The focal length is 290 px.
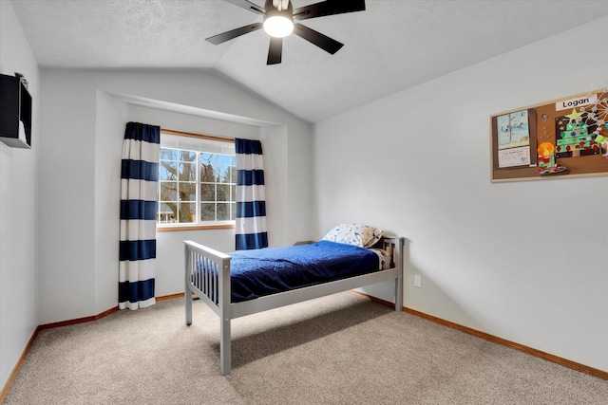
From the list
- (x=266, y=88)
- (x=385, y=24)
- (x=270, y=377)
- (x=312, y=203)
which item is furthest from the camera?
(x=312, y=203)

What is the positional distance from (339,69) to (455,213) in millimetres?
1846

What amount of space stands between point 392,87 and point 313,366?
2.81 m

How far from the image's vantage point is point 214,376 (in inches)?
76.5

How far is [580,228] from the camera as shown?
201cm

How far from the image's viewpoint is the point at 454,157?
2.71 metres

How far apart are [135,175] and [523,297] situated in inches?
153

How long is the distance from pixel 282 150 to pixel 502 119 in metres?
2.65

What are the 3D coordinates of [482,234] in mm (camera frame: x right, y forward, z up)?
(1569, 2523, -285)

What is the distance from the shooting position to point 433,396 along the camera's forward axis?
68.1 inches

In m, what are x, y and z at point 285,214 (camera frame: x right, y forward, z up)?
(-0.27, 4.17, -0.18)

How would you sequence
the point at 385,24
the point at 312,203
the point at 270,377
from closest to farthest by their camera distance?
the point at 270,377, the point at 385,24, the point at 312,203

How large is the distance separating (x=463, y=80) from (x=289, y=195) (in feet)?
8.19

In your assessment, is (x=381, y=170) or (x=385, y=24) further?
(x=381, y=170)

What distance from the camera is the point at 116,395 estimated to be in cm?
174

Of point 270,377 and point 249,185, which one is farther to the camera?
point 249,185

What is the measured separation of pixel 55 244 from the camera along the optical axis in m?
2.67

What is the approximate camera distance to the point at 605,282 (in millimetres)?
1921

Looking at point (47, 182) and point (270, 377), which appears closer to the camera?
point (270, 377)

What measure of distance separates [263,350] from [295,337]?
34cm

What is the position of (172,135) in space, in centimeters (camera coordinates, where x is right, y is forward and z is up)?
(-165, 358, 84)

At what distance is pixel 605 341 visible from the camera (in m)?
1.91

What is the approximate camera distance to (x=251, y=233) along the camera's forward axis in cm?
404
